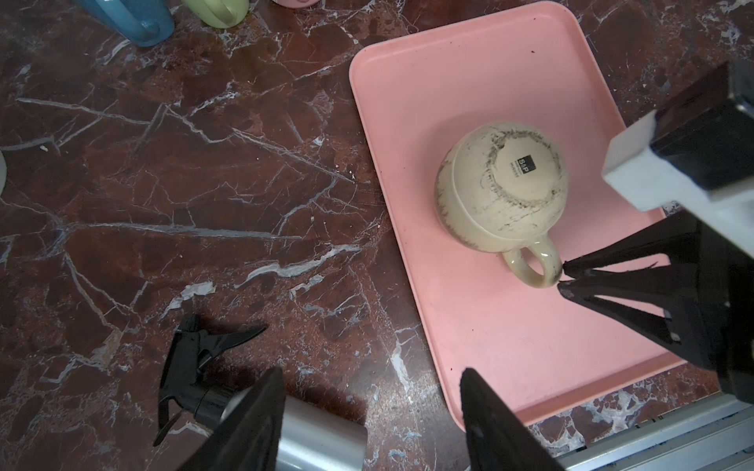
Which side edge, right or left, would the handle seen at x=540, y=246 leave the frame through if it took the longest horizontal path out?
left
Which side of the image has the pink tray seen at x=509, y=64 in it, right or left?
right
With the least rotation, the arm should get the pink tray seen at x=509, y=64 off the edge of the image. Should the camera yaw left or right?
left
